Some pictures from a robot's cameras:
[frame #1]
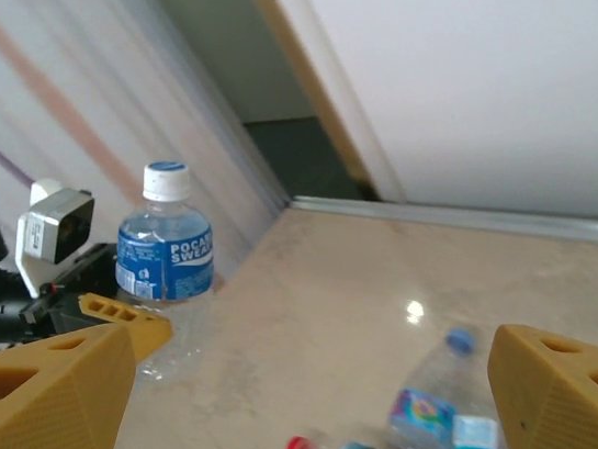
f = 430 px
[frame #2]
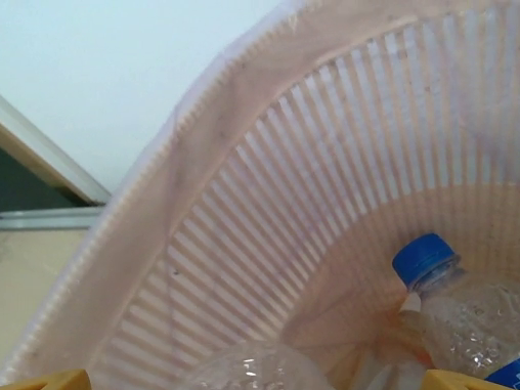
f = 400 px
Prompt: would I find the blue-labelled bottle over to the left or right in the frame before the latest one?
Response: left

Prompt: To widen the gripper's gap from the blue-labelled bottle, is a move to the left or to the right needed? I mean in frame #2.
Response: left

